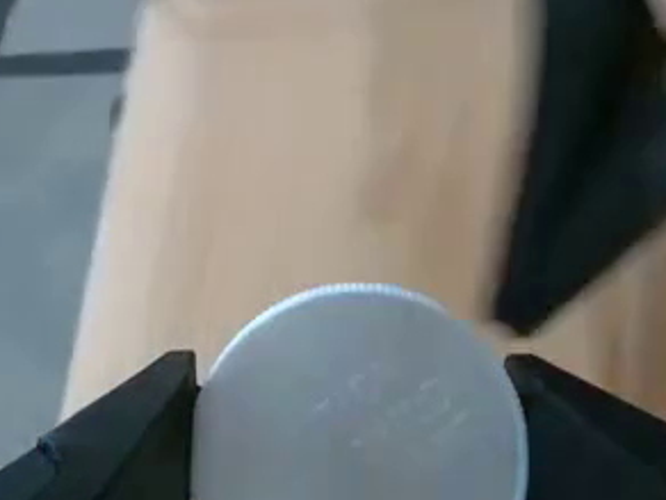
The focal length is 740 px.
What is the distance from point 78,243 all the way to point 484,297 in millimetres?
1469

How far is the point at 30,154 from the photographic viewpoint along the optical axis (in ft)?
5.695

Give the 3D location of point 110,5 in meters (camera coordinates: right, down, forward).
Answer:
(-0.567, -0.619, 1.855)

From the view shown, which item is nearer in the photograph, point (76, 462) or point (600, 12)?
point (76, 462)

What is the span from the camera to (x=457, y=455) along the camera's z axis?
0.100m

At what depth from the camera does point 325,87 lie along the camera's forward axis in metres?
0.305

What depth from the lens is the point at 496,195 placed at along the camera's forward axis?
0.865 ft

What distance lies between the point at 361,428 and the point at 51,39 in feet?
6.553

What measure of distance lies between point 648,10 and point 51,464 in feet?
0.402

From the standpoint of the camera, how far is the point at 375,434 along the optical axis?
10.0cm

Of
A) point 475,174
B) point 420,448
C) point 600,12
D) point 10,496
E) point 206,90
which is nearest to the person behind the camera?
point 10,496

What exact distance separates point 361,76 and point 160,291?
11.8 cm

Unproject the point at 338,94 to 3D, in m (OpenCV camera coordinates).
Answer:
(0.002, -0.063, 0.301)

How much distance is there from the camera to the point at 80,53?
181.5 centimetres

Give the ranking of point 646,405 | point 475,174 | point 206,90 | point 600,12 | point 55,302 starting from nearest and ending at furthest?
point 600,12, point 475,174, point 206,90, point 646,405, point 55,302

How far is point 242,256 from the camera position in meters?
0.285

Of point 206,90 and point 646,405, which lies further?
point 646,405

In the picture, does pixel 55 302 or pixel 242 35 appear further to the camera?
pixel 55 302

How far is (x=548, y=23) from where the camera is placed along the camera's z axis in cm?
13.3

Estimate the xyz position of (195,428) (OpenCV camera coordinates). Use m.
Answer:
(-0.019, 0.024, 0.099)

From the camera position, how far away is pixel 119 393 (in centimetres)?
8.6

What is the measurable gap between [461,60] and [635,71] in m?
0.158
